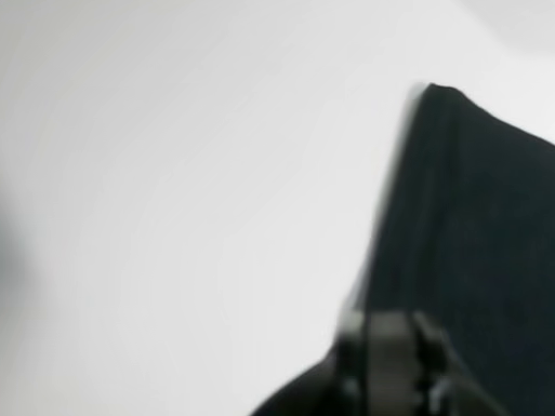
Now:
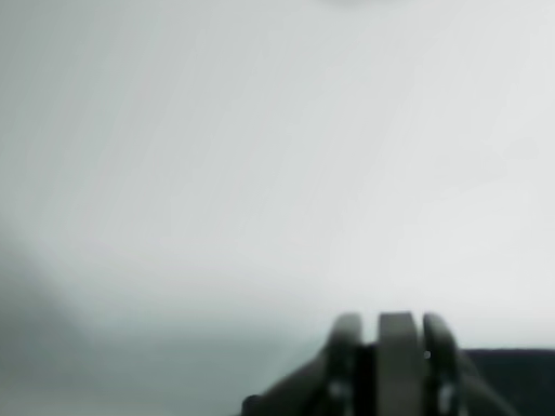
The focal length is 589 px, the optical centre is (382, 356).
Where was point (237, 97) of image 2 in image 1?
[405, 93]
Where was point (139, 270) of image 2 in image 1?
[289, 213]
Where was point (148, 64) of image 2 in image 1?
[336, 43]
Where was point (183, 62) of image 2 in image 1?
[365, 50]
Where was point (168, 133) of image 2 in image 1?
[340, 105]
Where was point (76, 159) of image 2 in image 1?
[255, 103]
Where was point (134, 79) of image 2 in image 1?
[321, 52]
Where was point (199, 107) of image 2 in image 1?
[371, 92]
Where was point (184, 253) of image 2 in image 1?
[332, 210]
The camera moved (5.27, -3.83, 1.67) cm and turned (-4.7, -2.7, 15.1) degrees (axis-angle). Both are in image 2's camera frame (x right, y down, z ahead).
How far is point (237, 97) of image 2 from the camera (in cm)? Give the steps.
Match in image 1: (405, 93)
Lens distortion: small
With the camera's turn undone = (405, 93) rotated by (4.7, 2.7, -15.1) degrees = (355, 33)
Disparity in x = 355 − 237 = 118 px
Pixels from centre = 355 − 382 = -27 px
Depth = (focal length × move right − pixels from centre × move ahead) / disparity = (589 × 5.27 − (-27) × 1.67) / 118 = (3104.03 − (-45.09)) / 118 = 3149.12 / 118 = 26.7 cm
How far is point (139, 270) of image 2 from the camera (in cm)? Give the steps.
Match in image 1: (289, 213)
Lens distortion: small
With the camera's turn undone = (289, 213) rotated by (4.7, 2.7, -15.1) degrees = (274, 189)
Disparity in x = 274 − 139 = 135 px
Pixels from centre = 274 − 382 = -108 px
Depth = (focal length × move right − pixels from centre × move ahead) / disparity = (589 × 5.27 − (-108) × 1.67) / 135 = (3104.03 − (-180.36)) / 135 = 3284.39 / 135 = 24.3 cm
